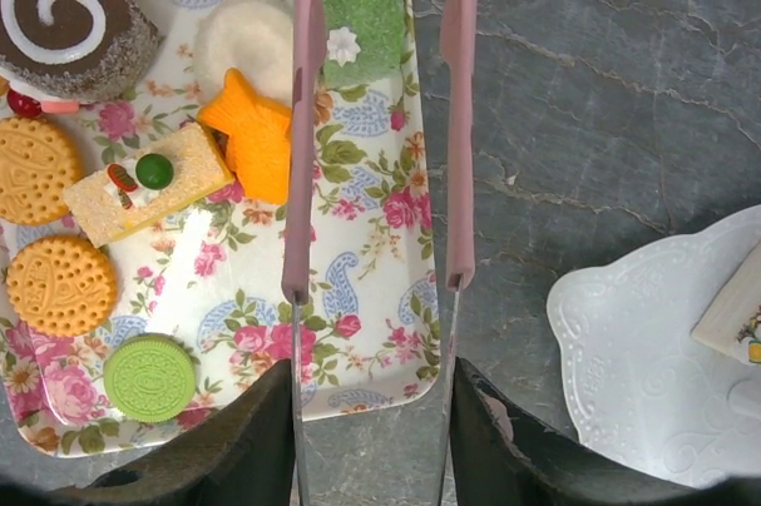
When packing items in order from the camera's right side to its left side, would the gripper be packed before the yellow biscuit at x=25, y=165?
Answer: Yes
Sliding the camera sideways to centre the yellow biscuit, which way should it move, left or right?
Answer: Left
